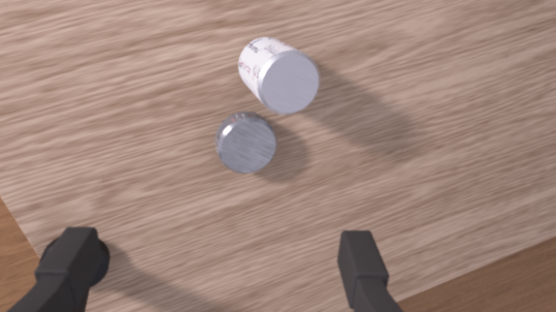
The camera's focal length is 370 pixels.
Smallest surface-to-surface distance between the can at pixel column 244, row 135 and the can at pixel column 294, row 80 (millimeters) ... 31
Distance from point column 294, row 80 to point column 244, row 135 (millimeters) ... 126
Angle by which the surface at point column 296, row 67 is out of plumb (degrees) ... 90
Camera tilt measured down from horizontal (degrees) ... 59
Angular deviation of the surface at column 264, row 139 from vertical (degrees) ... 90
